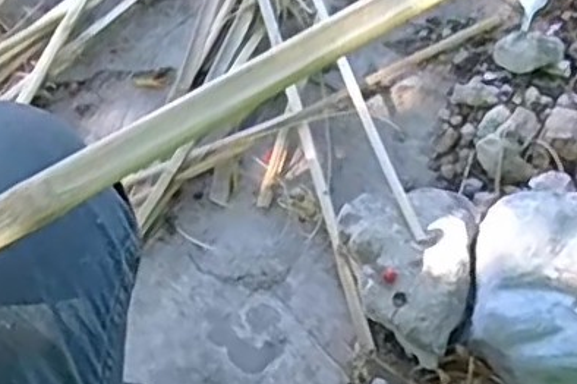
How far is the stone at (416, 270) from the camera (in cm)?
87.5
